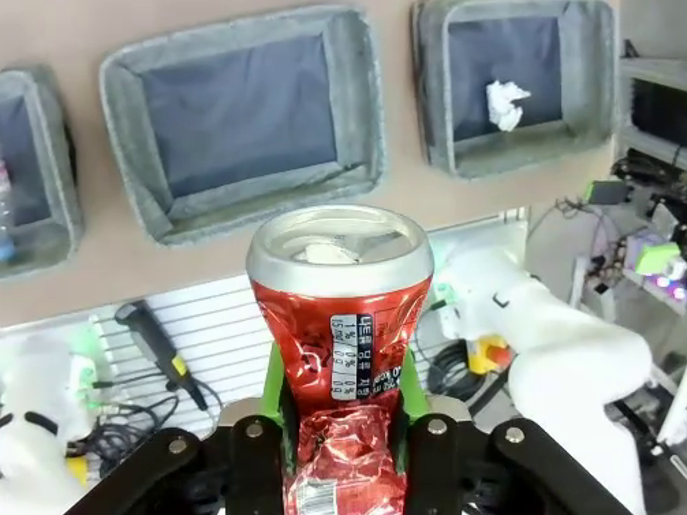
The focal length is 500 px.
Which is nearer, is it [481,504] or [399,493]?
[481,504]

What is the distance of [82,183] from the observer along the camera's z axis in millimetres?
530

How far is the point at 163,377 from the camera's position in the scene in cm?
83.3

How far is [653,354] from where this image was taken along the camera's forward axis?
2.82 m

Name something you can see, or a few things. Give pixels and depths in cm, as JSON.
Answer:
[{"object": "dented red metal can", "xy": [340, 316], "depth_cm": 11.7}]

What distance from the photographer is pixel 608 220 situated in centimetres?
209.8

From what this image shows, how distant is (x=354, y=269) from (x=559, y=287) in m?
2.28

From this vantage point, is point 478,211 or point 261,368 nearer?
point 478,211

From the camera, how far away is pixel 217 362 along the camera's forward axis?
0.88 metres

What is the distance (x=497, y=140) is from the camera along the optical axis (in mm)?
665

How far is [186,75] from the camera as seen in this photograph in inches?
20.06

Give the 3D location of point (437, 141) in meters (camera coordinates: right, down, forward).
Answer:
(0.118, -0.143, 0.599)

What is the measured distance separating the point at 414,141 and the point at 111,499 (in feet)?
2.00

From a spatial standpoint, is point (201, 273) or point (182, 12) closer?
point (182, 12)

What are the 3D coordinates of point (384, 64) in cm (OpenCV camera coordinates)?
(5.3, -23.6, 57.9)

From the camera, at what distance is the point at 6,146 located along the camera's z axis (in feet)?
1.55

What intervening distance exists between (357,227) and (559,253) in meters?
2.16

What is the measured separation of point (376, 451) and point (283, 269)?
6.3 cm
